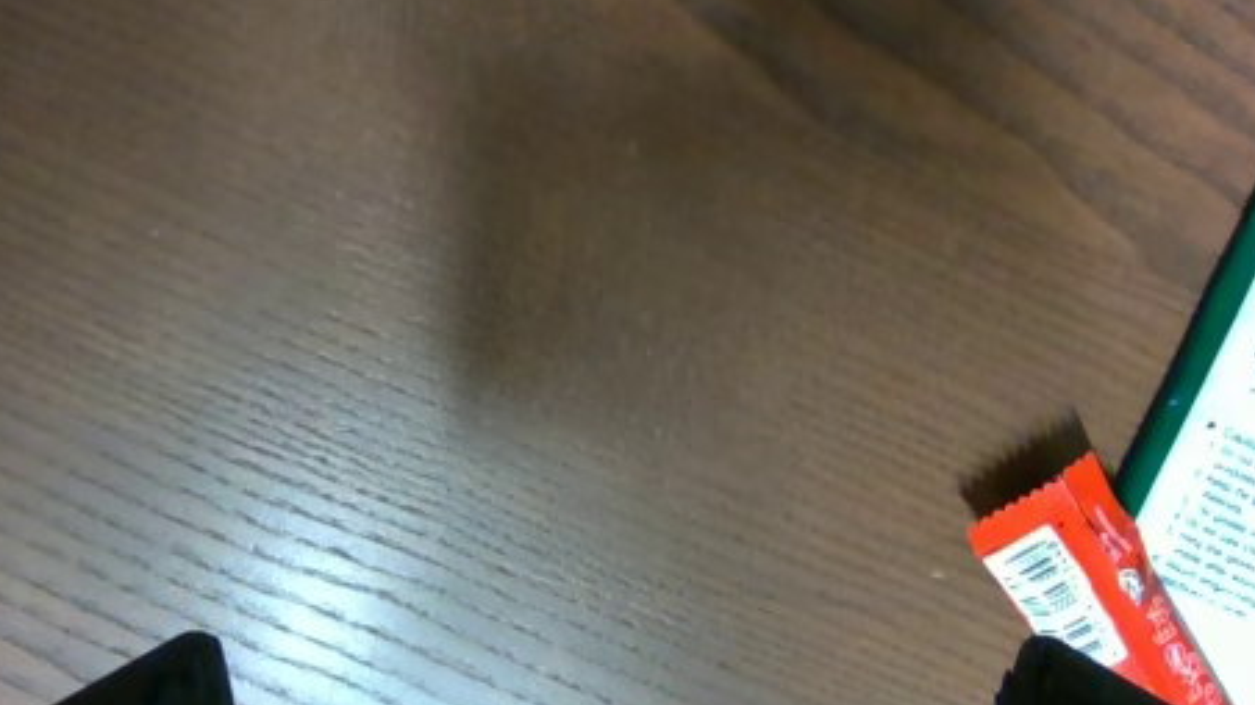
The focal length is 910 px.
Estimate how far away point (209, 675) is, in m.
0.10
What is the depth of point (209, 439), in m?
0.19
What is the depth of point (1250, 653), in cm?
20.0
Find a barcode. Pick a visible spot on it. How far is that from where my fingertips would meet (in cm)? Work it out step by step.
Where the fingertips would meet: at (600, 686), depth ≈ 9.5 cm
Barcode: at (1037, 573), depth ≈ 19.2 cm
Forward = object depth - fingertip depth = 19.2 - 9.5 = 9.7 cm
Right of the fingertips ≈ 9.2 cm
Down from the fingertips ≈ 1.0 cm
Total distance = √(forward² + right² + down²) = √(9.7² + 9.2² + 1.0²) = 13.4 cm
